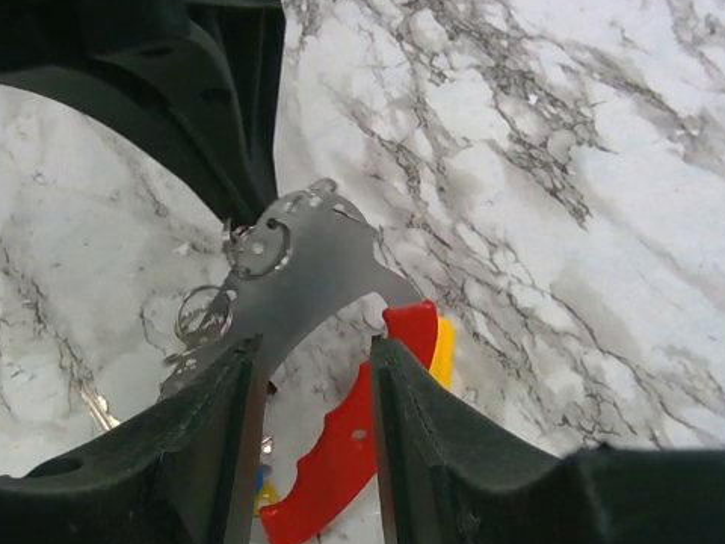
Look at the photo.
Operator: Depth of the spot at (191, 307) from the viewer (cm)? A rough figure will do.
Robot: The camera is 29 cm from the spot at (191, 307).
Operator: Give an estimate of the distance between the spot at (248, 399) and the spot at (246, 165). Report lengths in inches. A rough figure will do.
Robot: roughly 3 in
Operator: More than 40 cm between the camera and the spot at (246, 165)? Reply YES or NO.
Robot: NO
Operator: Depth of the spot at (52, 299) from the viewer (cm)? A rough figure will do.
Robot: Its depth is about 29 cm.
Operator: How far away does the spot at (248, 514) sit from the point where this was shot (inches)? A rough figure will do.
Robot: Depth: 5 in.
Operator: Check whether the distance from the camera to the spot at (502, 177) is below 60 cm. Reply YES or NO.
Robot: YES
